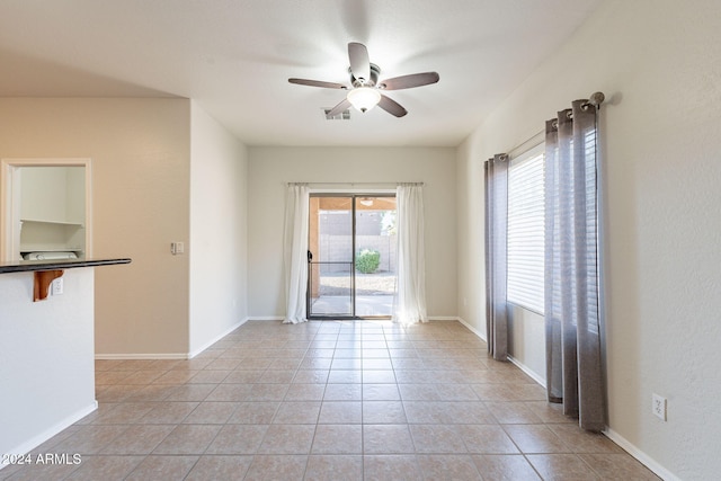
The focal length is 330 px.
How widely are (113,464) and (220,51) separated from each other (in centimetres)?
286

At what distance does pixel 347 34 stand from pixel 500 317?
2910mm

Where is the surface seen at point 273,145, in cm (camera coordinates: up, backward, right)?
(148, -521, -137)

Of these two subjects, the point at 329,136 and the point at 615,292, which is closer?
the point at 615,292

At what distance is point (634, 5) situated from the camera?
6.08ft

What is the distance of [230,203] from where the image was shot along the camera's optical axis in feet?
15.1

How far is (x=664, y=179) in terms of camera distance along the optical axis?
66.3 inches

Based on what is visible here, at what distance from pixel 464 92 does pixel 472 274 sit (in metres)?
2.35

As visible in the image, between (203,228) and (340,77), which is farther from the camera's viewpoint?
(203,228)

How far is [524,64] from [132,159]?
3896mm

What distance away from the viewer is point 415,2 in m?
2.10

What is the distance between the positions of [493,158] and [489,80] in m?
0.80

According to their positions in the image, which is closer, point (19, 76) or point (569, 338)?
point (569, 338)

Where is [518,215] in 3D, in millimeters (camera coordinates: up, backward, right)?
(247, -3303, 1574)

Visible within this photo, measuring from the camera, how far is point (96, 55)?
268 cm

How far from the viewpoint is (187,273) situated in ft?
11.5

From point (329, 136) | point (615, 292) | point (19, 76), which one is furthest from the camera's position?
point (329, 136)

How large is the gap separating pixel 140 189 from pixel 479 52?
138 inches

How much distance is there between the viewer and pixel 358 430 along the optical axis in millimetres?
2160

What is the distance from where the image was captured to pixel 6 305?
1891mm

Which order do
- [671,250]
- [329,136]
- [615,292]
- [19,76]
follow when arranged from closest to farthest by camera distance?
[671,250], [615,292], [19,76], [329,136]

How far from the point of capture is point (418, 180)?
5258mm

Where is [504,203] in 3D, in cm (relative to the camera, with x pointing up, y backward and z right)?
(38, -342, 148)
